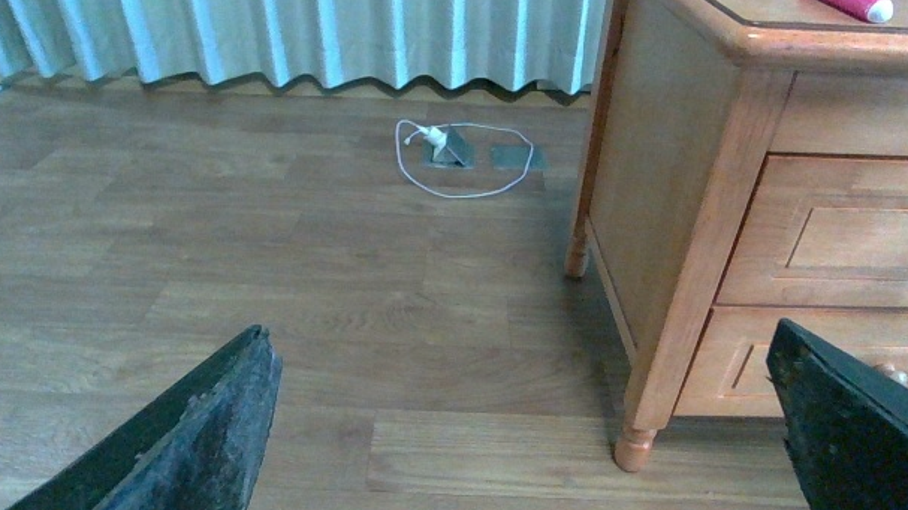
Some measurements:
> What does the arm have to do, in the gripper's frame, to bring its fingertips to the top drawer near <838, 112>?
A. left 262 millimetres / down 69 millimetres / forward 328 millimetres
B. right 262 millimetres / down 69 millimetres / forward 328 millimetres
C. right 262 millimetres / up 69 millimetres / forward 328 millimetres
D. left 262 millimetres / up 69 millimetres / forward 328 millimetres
B
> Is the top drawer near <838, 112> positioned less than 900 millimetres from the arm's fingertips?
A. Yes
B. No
A
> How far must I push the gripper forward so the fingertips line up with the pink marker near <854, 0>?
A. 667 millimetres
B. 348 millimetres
B
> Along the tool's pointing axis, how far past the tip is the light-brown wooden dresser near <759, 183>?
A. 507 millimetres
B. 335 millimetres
B
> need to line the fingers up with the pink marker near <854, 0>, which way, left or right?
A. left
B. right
B
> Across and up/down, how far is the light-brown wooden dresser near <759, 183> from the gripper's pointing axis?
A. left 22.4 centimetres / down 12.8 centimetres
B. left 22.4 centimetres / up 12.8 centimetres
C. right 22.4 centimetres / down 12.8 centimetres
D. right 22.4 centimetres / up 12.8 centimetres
C
